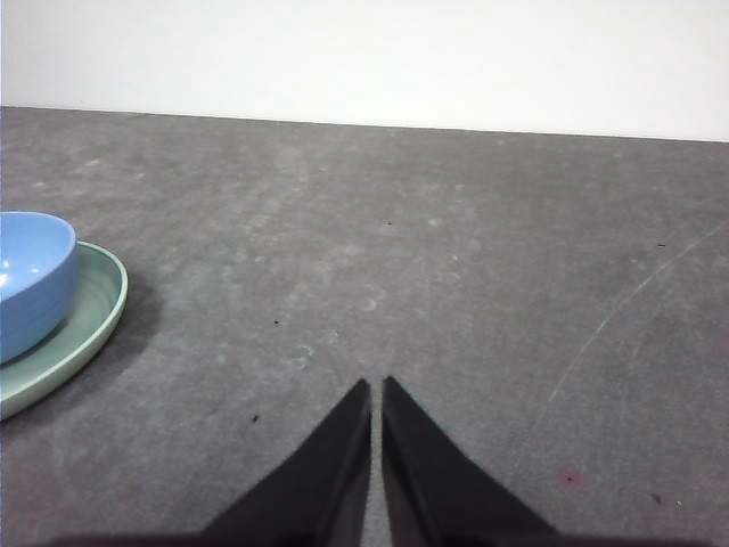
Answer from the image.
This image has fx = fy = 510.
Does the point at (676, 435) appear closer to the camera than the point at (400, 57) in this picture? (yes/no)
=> Yes
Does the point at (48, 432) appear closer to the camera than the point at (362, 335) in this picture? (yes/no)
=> Yes
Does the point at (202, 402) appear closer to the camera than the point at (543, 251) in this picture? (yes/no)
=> Yes
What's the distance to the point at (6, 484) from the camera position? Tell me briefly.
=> 240 mm, roughly.
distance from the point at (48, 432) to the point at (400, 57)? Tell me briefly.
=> Somewhere around 586 mm.
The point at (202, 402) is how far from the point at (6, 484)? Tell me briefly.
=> 94 mm or so.
